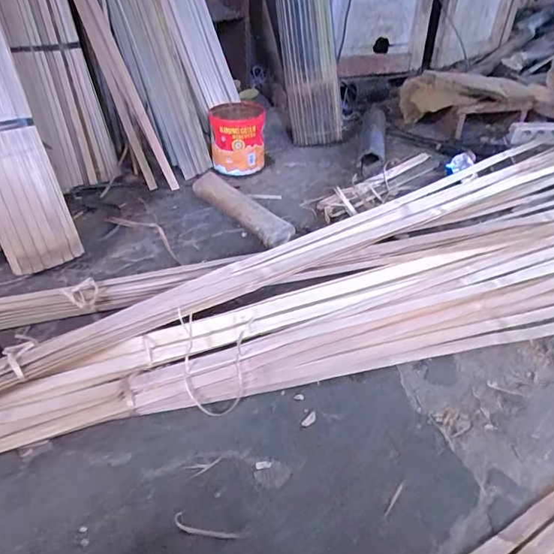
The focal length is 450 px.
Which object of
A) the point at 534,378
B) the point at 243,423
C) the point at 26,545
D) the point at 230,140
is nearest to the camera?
the point at 26,545

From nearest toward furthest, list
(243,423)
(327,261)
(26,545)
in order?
(26,545) → (243,423) → (327,261)

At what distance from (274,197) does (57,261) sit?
0.537 meters

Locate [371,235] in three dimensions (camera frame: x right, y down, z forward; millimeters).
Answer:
(200, -88, 957)

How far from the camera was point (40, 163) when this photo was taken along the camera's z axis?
89.0 centimetres

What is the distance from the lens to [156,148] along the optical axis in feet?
4.520

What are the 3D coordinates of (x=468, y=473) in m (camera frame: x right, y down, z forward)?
(0.256, 0.263, 0.615)

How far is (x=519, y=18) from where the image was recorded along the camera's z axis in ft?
6.620

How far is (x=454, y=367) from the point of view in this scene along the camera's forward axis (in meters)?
0.747

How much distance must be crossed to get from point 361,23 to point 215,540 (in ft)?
5.229

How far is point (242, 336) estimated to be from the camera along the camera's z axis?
0.750 metres

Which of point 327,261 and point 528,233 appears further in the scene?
point 528,233

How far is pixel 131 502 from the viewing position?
56.9 centimetres

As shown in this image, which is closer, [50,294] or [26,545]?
[26,545]

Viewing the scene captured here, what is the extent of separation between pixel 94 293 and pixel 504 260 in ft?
2.662

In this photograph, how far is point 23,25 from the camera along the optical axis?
135.6cm

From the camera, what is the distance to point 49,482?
58.2 cm

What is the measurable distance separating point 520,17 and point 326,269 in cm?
189.4

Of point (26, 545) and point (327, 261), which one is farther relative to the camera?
point (327, 261)

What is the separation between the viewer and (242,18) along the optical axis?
58.76 inches

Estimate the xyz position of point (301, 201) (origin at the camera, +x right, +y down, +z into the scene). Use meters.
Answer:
(0.061, -0.190, 1.137)

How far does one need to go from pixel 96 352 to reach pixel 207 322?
182 millimetres

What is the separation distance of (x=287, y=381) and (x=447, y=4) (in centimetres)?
152.6
